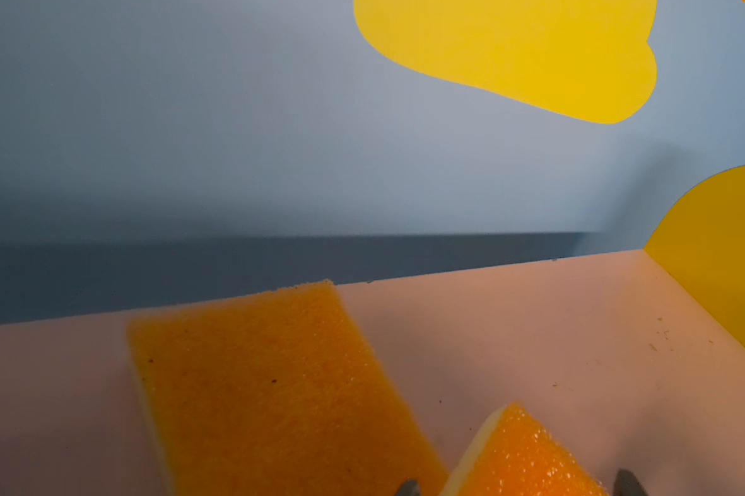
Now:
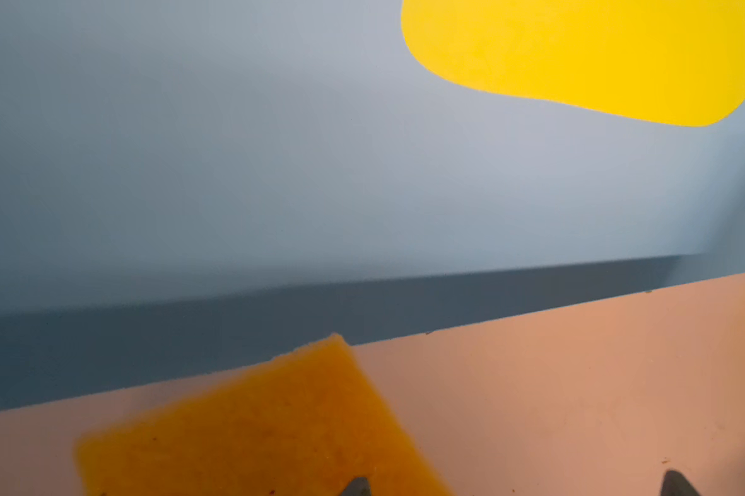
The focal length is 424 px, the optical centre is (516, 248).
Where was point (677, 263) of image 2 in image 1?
[580, 238]
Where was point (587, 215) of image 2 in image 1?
[508, 191]
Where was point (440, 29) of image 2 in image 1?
[389, 14]
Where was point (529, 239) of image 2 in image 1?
[455, 208]
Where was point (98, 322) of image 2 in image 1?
[16, 259]
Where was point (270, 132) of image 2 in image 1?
[219, 88]
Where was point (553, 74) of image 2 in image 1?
[486, 65]
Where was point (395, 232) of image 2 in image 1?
[333, 192]
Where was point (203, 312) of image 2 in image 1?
[132, 255]
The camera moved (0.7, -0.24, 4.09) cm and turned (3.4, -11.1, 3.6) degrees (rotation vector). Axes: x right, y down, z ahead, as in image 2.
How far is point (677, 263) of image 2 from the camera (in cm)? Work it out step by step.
In image 1: (580, 238)
Lens distortion: small
Corrected for the turn = (580, 238) rotated by (-3.4, 11.1, -3.6) degrees = (668, 256)
Parallax in x = 668 - 677 = -9 px, too small to triangulate
Estimated depth ≈ 39.6 cm
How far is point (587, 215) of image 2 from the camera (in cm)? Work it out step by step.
In image 1: (508, 191)
Lens distortion: small
Corrected for the turn = (508, 191) rotated by (-3.4, 11.1, -3.6) degrees = (588, 214)
Parallax in x = 588 - 587 = 1 px, too small to triangulate
Estimated depth ≈ 31.2 cm
